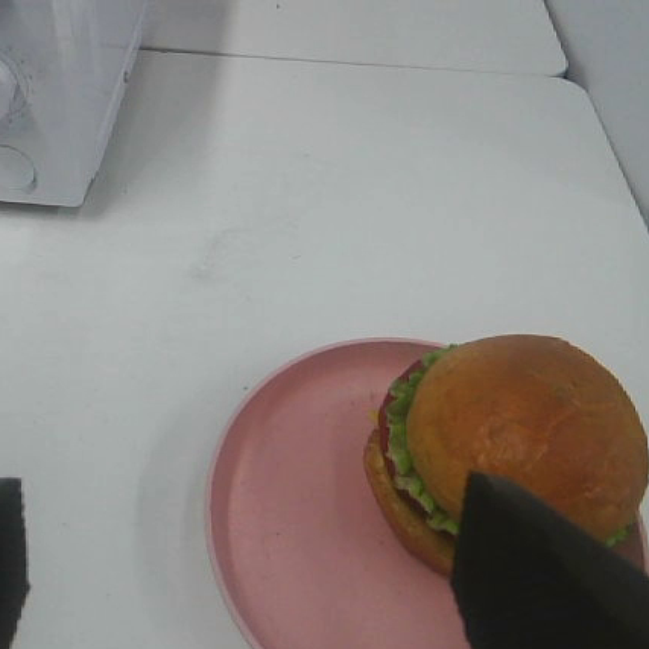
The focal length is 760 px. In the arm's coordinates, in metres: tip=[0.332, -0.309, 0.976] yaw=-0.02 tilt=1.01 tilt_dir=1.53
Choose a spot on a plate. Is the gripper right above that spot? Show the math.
Plate: at (288, 561)
Where the gripper would land: below the picture
Error right in the picture ≈ 0.039 m
Error up in the picture ≈ 0.087 m
Picture right, in the arm's axes = (cos(yaw), sin(yaw)) = (cos(-0.02), sin(-0.02)) = (1.000, -0.020)
Picture up, in the arm's axes = (-sin(yaw), cos(yaw)) = (0.020, 1.000)
Move = error right × picture right + error up × picture up = 0.039 × (1.000, -0.020) + 0.087 × (0.020, 1.000) = (0.041, 0.086) m
Target = tip + move = (0.332, -0.309) + (0.041, 0.086) = (0.373, -0.223) m
Distance to move = √(0.041² + 0.086²) = 0.095 m
Lined up (within 0.02 m)? 0.095 ≥ 0.02, so no
